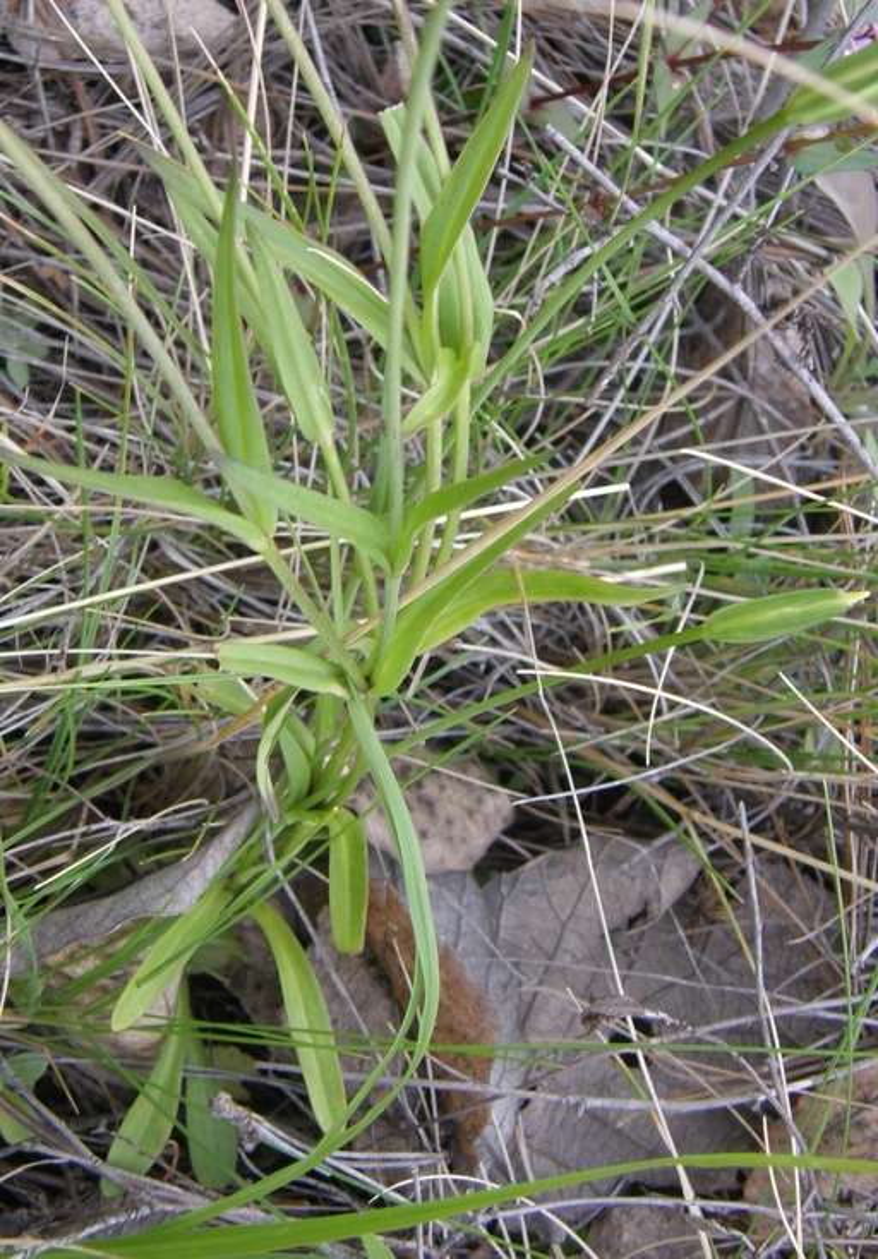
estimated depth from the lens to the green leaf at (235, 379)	23.1 cm
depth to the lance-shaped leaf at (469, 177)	22.5 cm
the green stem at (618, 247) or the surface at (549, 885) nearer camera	the green stem at (618, 247)
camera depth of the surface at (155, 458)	34.5 cm
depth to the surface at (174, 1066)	30.2 cm
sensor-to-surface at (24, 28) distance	34.5 cm
